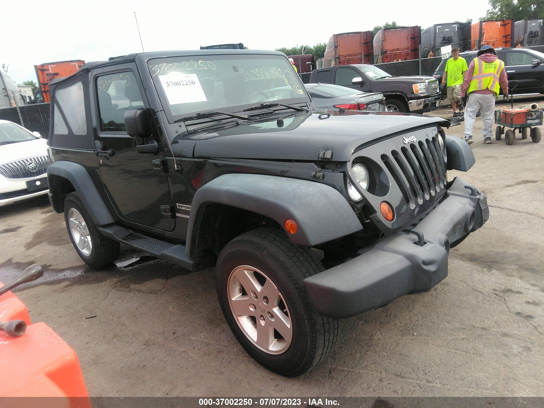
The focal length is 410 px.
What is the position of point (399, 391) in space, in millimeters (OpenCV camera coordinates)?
(698, 1026, 2240)

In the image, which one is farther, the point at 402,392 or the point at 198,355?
the point at 198,355

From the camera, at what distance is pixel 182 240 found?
314 cm

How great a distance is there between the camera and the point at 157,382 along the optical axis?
98.7 inches

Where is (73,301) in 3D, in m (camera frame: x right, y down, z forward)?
(-1.79, 0.89, 3.70)

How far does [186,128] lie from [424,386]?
225 cm

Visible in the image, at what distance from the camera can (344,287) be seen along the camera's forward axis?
191 centimetres

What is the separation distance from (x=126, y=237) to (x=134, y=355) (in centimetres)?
115

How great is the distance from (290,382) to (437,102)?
11.0 m

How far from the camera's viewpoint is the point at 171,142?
115 inches

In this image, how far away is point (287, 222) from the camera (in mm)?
2004

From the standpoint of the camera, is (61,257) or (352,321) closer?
(352,321)

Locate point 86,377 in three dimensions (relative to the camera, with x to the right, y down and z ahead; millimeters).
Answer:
(-1195, 1115, 2625)

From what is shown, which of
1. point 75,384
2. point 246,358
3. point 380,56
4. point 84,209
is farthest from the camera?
point 380,56

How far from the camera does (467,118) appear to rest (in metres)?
8.34

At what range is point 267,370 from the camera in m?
2.50

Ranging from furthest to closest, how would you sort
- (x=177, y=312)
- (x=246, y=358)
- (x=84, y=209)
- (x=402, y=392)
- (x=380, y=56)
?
(x=380, y=56)
(x=84, y=209)
(x=177, y=312)
(x=246, y=358)
(x=402, y=392)

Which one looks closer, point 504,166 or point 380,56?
point 504,166

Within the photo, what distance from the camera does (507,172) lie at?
6.20 meters

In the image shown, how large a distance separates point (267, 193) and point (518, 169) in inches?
224

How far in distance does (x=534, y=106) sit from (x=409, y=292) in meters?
7.27

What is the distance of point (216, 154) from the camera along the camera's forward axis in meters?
2.63

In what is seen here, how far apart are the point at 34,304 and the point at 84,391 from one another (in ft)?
9.28
